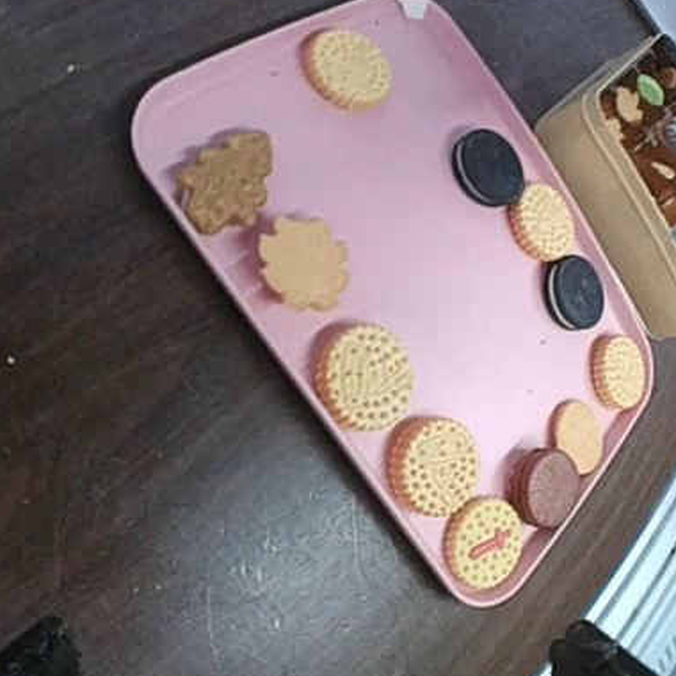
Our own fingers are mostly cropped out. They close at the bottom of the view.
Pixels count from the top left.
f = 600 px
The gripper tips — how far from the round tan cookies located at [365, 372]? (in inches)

approx. 7.1 inches

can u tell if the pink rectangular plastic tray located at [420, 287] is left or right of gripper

right

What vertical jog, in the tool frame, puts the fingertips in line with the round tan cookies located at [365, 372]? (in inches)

down 1.2 inches

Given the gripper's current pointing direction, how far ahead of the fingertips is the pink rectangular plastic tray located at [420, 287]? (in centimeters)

approx. 22.1 centimeters

